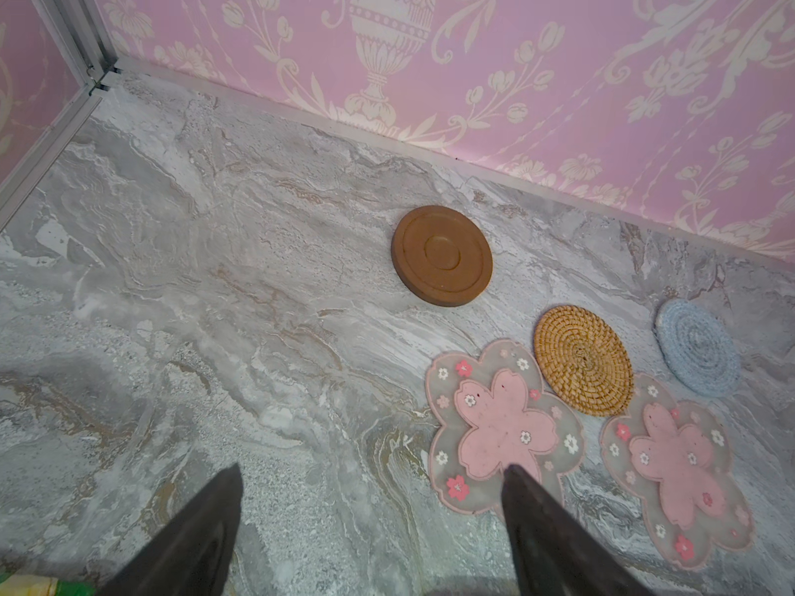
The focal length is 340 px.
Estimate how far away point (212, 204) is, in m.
0.32
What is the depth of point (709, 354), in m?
0.38
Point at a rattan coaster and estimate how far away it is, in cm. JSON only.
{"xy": [579, 348], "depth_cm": 34.4}
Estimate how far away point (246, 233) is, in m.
0.32
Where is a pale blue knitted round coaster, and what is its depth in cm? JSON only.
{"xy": [701, 356], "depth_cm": 37.3}
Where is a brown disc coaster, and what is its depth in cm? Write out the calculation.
Location: (440, 245)
Opposite edges: (403, 217), (479, 294)
Size in the image = √((479 − 403)² + (294 − 217)²) = 108 px
True size ≈ 10.8 cm
Distance from the camera = focal length × true size / size in the image = 340 × 10.8 / 108 = 34.0 cm
